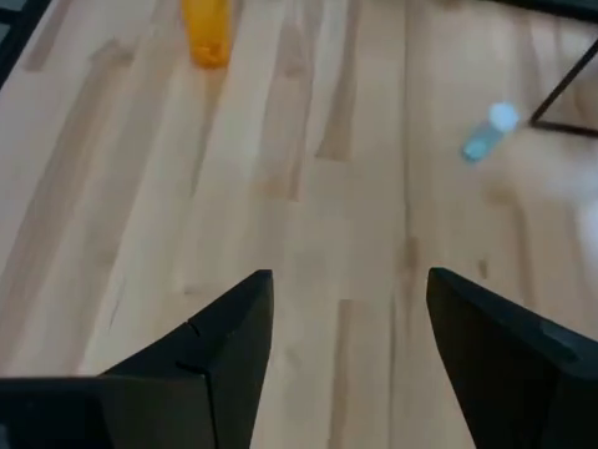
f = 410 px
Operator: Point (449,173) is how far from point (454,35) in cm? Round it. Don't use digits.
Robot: Twenty centimetres.
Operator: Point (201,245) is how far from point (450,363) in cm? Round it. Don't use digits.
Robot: Twenty-seven centimetres.
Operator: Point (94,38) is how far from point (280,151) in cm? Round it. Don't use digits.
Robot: Twenty-two centimetres.
